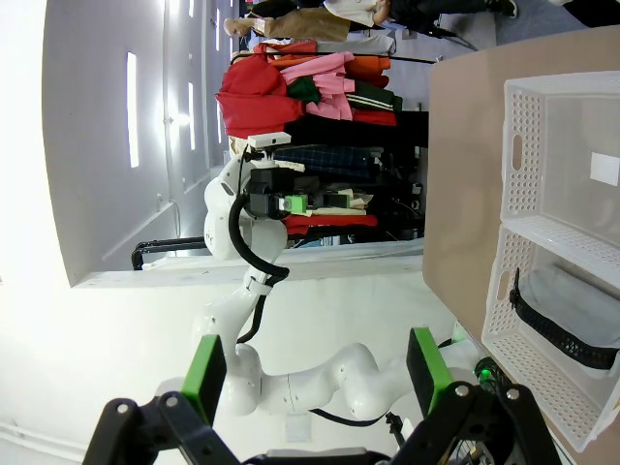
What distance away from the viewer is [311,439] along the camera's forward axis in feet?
7.173

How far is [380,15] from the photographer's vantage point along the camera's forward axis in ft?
5.488

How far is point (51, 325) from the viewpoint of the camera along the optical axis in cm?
179.8

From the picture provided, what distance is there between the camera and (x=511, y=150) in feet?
1.456

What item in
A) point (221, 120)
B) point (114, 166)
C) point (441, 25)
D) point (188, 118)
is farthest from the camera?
point (221, 120)

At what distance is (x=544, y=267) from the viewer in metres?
0.441

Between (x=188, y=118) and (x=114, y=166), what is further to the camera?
(x=188, y=118)

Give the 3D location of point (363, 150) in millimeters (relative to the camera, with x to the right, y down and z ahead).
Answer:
(283, -470, 1831)

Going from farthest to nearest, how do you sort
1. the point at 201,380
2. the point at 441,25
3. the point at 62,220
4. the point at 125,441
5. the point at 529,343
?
the point at 441,25
the point at 62,220
the point at 529,343
the point at 201,380
the point at 125,441

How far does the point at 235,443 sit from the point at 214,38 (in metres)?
5.765

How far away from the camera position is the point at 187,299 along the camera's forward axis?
181.9cm

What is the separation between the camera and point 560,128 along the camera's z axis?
0.398m

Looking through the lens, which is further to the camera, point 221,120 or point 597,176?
point 221,120

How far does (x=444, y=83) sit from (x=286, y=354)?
5.546 feet

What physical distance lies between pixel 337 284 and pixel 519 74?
153.9 cm

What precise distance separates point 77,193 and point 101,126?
1.934 feet

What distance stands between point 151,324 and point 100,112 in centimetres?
156.9

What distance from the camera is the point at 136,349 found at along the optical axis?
74.23 inches

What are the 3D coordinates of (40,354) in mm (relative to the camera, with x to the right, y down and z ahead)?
(-1903, 813, 1849)

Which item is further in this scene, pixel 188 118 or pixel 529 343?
pixel 188 118

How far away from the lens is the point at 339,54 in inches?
62.19

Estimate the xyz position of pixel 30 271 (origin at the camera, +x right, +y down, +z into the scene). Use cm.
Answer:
(-174.4, 20.7, 168.3)

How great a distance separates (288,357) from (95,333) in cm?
121.7
